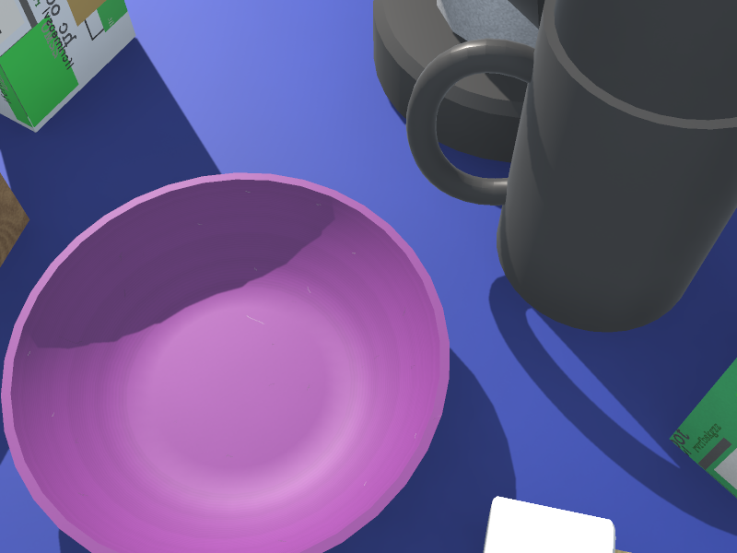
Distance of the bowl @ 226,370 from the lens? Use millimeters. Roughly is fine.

about 301 millimeters

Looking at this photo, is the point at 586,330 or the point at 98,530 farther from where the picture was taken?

the point at 586,330

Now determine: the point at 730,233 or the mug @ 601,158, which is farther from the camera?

the point at 730,233

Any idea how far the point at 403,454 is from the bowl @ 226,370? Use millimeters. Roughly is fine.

about 74 millimeters

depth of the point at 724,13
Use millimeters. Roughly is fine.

about 262 millimeters

